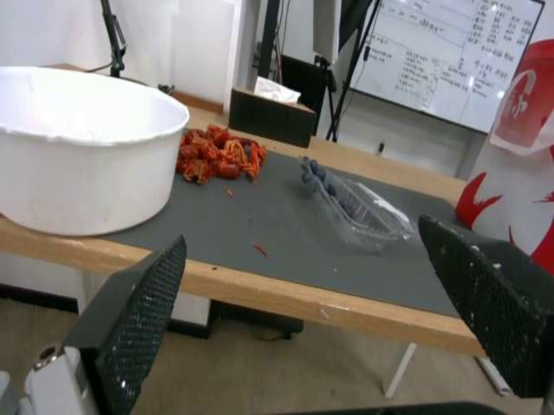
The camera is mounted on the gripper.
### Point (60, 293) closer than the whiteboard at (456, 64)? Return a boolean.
true

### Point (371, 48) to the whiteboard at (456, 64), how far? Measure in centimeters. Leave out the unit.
81.6

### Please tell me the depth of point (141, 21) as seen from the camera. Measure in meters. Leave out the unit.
0.802

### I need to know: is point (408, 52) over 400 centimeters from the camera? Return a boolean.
false

